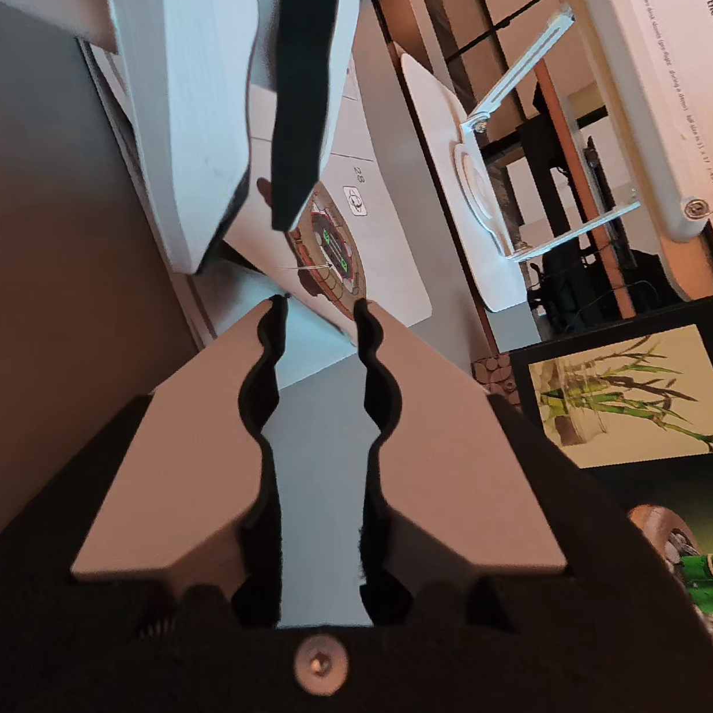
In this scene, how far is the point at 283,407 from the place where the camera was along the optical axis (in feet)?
0.51

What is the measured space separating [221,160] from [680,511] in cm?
26.4

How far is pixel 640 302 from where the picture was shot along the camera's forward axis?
138.3 cm

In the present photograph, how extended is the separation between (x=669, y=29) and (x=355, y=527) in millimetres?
339

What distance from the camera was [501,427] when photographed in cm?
8.9

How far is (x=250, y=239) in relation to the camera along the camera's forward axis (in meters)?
0.16

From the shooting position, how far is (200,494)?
0.07 metres

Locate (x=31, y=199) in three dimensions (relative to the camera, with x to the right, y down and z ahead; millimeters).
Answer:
(-77, -37, 104)

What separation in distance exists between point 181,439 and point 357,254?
0.528 ft

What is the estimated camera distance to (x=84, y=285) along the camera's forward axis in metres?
0.11

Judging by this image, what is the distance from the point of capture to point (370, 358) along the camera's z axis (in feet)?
0.36

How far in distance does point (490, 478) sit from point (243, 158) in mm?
74

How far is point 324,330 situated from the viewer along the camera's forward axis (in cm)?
18.8

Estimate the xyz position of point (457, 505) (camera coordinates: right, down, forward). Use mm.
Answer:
(15, 23, 74)

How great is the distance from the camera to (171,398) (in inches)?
3.60

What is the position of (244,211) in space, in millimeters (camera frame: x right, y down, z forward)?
(-41, -53, 164)
